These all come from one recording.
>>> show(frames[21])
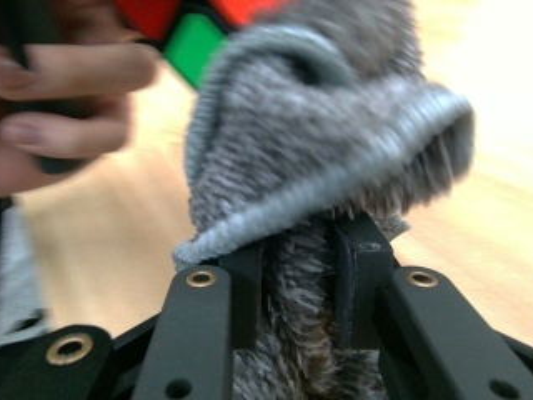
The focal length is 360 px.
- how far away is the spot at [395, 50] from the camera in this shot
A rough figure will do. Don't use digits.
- three inches
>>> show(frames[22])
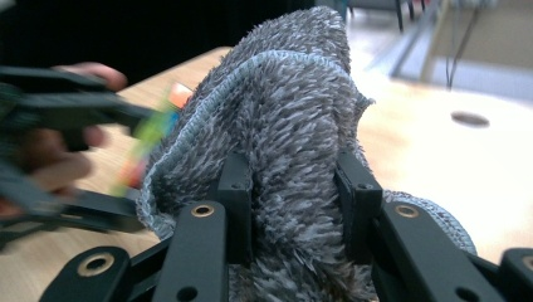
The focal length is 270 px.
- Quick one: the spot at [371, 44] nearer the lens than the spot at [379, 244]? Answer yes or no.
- no
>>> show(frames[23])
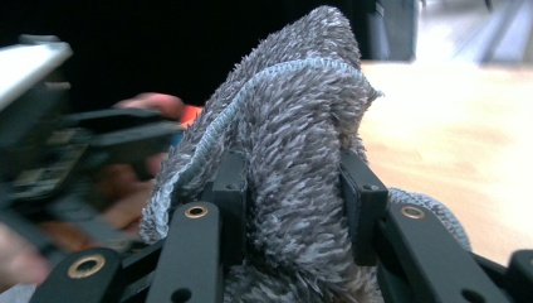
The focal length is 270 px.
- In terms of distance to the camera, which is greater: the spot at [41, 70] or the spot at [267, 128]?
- the spot at [41, 70]
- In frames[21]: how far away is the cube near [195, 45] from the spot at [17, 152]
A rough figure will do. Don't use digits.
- three inches
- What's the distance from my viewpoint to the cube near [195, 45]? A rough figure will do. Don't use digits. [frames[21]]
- six inches
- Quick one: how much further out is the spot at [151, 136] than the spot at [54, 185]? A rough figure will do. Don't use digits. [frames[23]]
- one inch
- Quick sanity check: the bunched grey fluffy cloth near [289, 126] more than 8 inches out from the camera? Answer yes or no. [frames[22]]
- no
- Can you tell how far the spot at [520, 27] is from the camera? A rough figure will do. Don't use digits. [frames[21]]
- thirteen inches
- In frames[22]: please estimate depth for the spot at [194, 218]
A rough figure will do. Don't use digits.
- three inches
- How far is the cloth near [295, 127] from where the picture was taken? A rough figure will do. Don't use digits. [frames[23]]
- three inches
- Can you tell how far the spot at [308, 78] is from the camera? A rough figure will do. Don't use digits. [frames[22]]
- four inches
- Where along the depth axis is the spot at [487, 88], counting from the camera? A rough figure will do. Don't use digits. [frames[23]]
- fifteen inches
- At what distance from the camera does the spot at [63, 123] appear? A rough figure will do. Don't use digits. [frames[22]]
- seven inches
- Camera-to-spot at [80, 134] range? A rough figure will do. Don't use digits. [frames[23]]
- six inches
